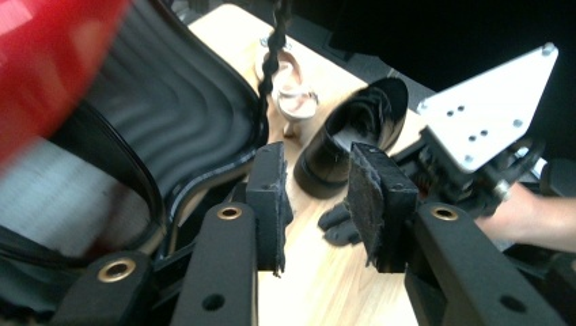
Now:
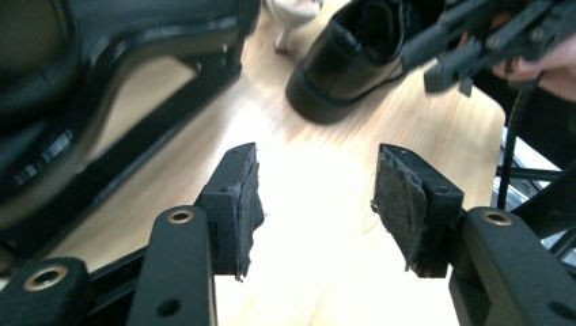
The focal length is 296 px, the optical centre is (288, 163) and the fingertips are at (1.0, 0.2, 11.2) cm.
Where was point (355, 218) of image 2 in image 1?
[352, 277]
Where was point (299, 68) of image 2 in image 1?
[302, 158]
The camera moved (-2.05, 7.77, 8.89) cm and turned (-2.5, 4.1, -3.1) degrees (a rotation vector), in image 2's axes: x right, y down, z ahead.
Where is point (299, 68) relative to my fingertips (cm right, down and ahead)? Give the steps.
Same point in image 1: (302, 158)
Lens distortion: small
Corrected for the turn = (302, 158) rotated by (2.5, -4.1, 3.1) degrees = (281, 145)
Disparity in y = 145 - 68 = 77 px
Pixels from centre = 145 - 163 = -18 px
Depth = (focal length × move down - pixels from centre × move ahead) / disparity = (296 × 7.77 - (-18) × 8.89) / 77 = (2299.92 - (-160.02)) / 77 = 2459.94 / 77 = 31.9 cm
Right of the camera = (x - centre x) × depth / focal length = (299 - 288) × 31.9 / 296 = 1.2 cm
Down from the camera = (y - centre y) × depth / focal length = (68 - 163) × 31.9 / 296 = -10.2 cm
From the fingertips = (right, down, depth) - fingertips = (1.2, -10.2, 31.9) - (1.0, 0.2, 11.2) = (0.2, -10.4, 20.7) cm
Between the fingers? no
